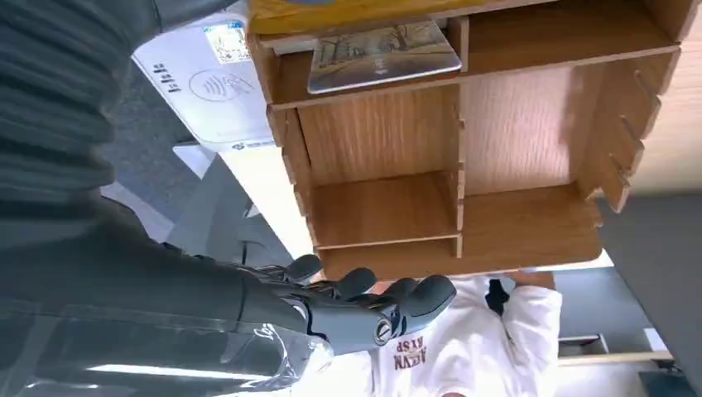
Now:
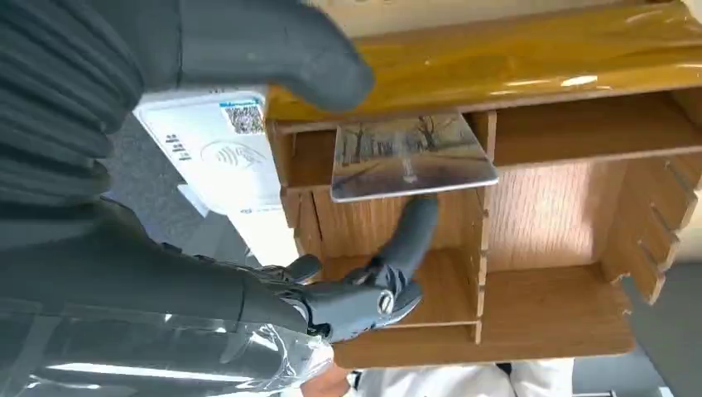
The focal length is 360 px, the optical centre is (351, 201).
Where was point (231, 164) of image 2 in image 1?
[219, 94]
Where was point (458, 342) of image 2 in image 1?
[440, 258]
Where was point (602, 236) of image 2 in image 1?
[578, 156]
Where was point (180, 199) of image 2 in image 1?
[176, 163]
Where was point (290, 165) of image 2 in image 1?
[274, 83]
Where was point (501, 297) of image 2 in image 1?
[482, 217]
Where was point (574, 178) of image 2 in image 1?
[550, 94]
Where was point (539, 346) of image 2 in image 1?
[515, 258]
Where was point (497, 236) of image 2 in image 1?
[478, 158]
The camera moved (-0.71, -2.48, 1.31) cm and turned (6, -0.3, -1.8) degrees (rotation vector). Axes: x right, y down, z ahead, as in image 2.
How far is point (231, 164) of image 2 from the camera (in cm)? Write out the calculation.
Match in image 1: (219, 94)
Lens distortion: small
Corrected for the turn = (219, 94) rotated by (-6, 0.3, 1.8) degrees = (227, 130)
Parallax in y = 130 - 164 = -34 px
Pixels from centre = 130 - 201 = -71 px
Depth = (focal length * move down - pixels from centre * move ahead) / parallax = (360 * (-2.48) - (-71) * 1.31) / (-34) = (-892.8 - (-93.01)) / (-34) = -799.79 / (-34) = 23.5 cm
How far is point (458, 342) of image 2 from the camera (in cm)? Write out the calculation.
Match in image 1: (440, 258)
Lens distortion: small
Corrected for the turn = (440, 258) rotated by (-6, 0.3, 1.8) degrees = (442, 300)
Parallax in y = 300 - 342 = -42 px
Pixels from centre = 300 - 201 = 99 px
Depth = (focal length * move down - pixels from centre * move ahead) / parallax = (360 * (-2.48) - 99 * 1.31) / (-42) = (-892.8 - 129.69) / (-42) = -1022.49 / (-42) = 24.3 cm
